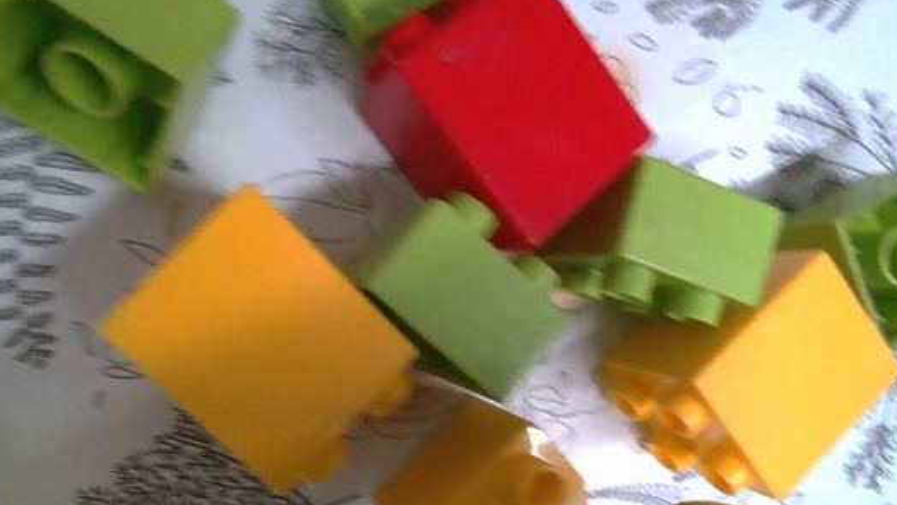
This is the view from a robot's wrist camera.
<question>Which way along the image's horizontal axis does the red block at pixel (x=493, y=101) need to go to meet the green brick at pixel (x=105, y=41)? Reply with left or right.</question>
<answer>Left</answer>
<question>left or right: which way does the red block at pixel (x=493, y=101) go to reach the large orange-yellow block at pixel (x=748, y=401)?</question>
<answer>Right</answer>
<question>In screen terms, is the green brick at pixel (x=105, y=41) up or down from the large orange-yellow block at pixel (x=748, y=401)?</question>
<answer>Up</answer>
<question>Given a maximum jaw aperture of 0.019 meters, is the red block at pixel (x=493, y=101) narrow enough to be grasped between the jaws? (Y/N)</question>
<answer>N</answer>
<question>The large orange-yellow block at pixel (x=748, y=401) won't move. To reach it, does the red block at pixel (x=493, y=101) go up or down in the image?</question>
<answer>Down</answer>
